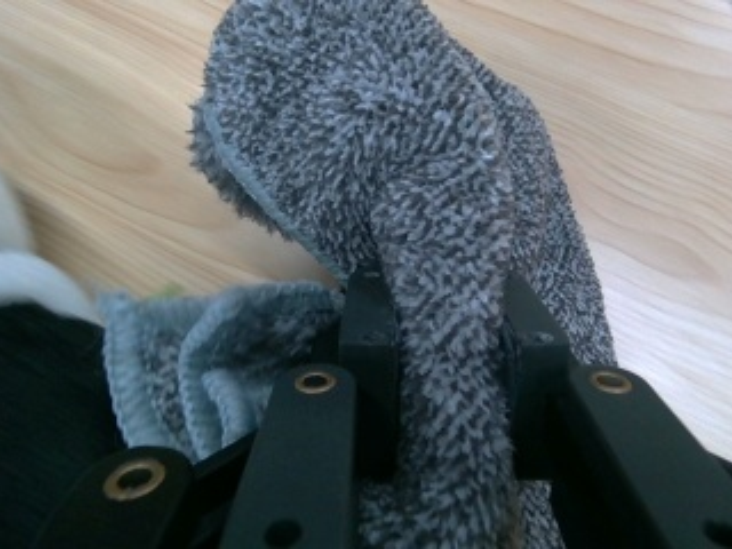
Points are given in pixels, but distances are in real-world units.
How far would I have to move to get from the spot at x=126, y=49 to the spot at x=339, y=412 in a straight line? Reply in plain English.
Close to 20.6 cm.
Where along the depth axis is the spot at x=339, y=412, counting from the camera? Reply in plain English.
It's about 6.5 cm away.
Which one's further back, the spot at x=497, y=62 or the grey cloth at x=412, y=172? Reply in plain English.
That would be the spot at x=497, y=62.
Range to the spot at x=126, y=49? Reply in plain English.
Somewhere near 21.0 cm.
